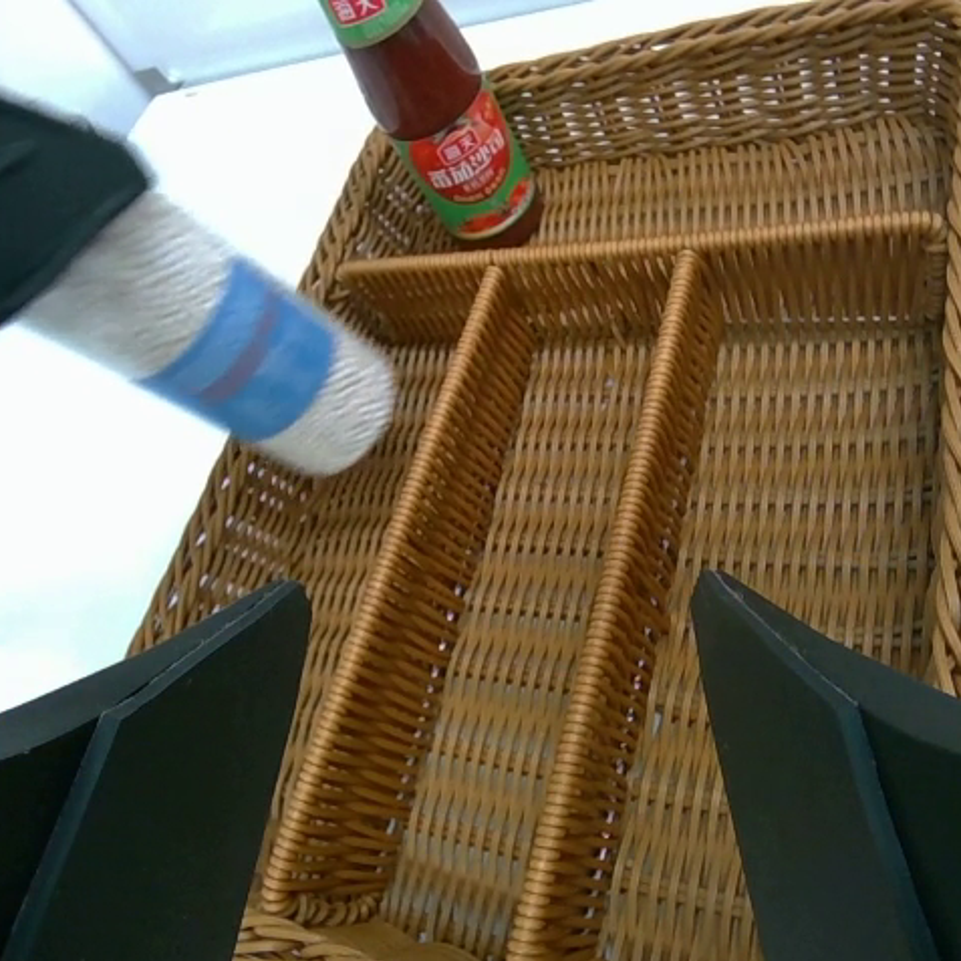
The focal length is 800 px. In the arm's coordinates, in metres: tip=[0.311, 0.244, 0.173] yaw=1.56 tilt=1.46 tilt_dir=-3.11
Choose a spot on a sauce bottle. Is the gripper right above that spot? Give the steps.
Sauce bottle: at (426, 89)
Where the gripper would land: (685, 765)
Offset right in the picture ≈ -0.050 m
Offset up in the picture ≈ 0.254 m
Picture right, in the arm's axes = (cos(yaw), sin(yaw)) = (cos(1.56), sin(1.56)) = (0.011, 1.000)
Picture up, in the arm's axes = (-sin(yaw), cos(yaw)) = (-1.000, 0.011)
Move = offset right × picture right + offset up × picture up = -0.050 × (0.011, 1.000) + 0.254 × (-1.000, 0.011) = (-0.255, -0.047) m
Target = tip + move = (0.311, 0.244) + (-0.255, -0.047) = (0.056, 0.197) m
Distance to move = √((-0.255)² + (-0.047)²) = 0.259 m
Lined up (within 0.02 m)? 0.259 ≥ 0.02, so no
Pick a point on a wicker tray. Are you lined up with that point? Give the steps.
Wicker tray: at (734, 367)
Where the gripper would land: (685, 765)
Offset right in the picture ≈ 0.041 m
Offset up in the picture ≈ 0.151 m
Picture right, in the arm's axes = (cos(yaw), sin(yaw)) = (cos(1.56), sin(1.56)) = (0.011, 1.000)
Picture up, in the arm's axes = (-sin(yaw), cos(yaw)) = (-1.000, 0.011)
Move = offset right × picture right + offset up × picture up = 0.041 × (0.011, 1.000) + 0.151 × (-1.000, 0.011) = (-0.151, 0.043) m
Target = tip + move = (0.311, 0.244) + (-0.151, 0.043) = (0.160, 0.287) m
Distance to move = √((-0.151)² + 0.043²) = 0.157 m
Lined up (within 0.02 m)? 0.157 ≥ 0.02, so no
